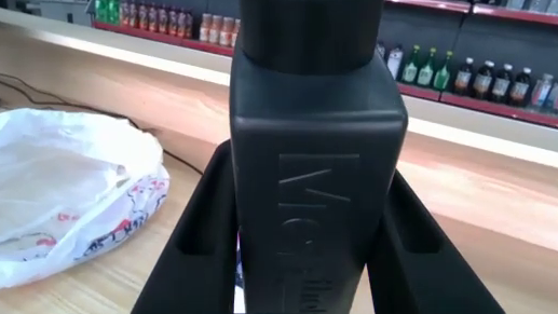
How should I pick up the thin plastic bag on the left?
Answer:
Pinch a gathered fold of the bag gently and lift slowly so the thin plastic doesn't tear.
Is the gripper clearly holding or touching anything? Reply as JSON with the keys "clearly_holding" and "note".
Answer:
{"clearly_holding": null, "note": "The black gripper body hides the area between the fingers, so it can't be told whether anything is held or touched."}
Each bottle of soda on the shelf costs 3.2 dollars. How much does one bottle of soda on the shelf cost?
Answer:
One bottle of soda costs 3.2 dollars.
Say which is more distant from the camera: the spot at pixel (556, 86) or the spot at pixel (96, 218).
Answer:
the spot at pixel (556, 86)
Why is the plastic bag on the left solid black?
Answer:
It isn't black; the bag is white and translucent with some red and dark blue printing.
